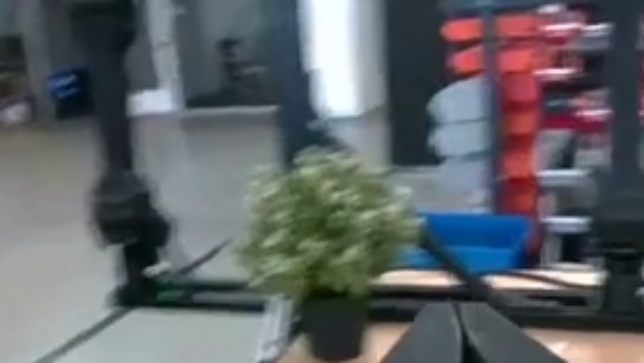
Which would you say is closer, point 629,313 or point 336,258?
point 336,258

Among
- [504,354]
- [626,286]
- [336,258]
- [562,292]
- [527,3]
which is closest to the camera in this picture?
[504,354]

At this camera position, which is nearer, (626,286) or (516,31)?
(626,286)

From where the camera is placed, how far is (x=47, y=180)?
5562mm

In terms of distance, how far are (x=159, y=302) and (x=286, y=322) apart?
223mm

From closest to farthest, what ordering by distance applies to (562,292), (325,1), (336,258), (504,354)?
(504,354) < (336,258) < (562,292) < (325,1)

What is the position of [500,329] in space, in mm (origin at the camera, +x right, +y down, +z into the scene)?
(23, 19, 92)

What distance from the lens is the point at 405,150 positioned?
4.796 m

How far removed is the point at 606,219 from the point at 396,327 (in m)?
0.267

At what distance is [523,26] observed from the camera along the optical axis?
2690mm

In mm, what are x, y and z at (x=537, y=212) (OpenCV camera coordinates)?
(805, 117, 2710)

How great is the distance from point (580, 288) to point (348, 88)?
4465 millimetres

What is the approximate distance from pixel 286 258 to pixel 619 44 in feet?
1.312

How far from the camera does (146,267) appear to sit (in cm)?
97.1

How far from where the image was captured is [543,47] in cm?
256.1

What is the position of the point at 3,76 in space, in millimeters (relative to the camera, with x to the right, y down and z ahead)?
(-2476, -813, 6025)

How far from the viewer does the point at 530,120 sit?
2.757 m

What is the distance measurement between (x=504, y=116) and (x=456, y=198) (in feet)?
1.423

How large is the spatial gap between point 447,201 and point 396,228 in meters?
2.578

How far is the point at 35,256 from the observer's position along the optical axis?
4.213m

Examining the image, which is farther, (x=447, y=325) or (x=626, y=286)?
(x=626, y=286)

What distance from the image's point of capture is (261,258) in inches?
28.30

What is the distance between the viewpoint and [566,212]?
247.3cm
